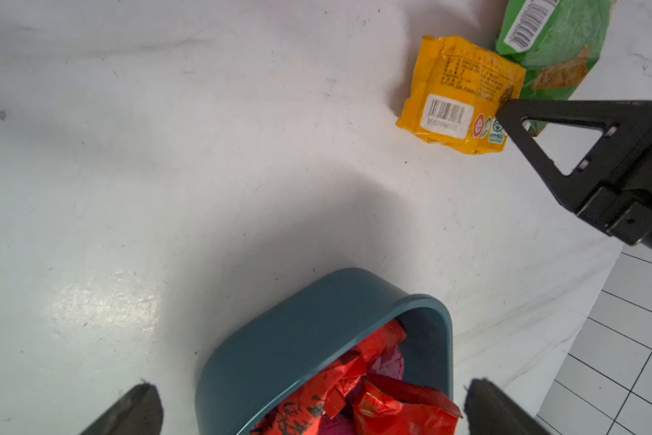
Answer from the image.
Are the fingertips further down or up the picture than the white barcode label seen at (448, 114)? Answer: down
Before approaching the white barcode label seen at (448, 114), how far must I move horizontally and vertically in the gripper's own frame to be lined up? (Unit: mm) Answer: right: 95 mm, then up: 45 mm
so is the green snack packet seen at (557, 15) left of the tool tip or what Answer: no
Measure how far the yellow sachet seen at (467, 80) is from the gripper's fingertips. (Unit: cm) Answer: about 19.1 cm
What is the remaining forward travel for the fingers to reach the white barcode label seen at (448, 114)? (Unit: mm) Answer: about 142 mm
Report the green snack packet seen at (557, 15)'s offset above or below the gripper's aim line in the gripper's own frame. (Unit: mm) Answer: up: 97 mm
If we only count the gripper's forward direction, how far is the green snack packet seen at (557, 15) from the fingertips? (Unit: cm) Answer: about 17.1 cm
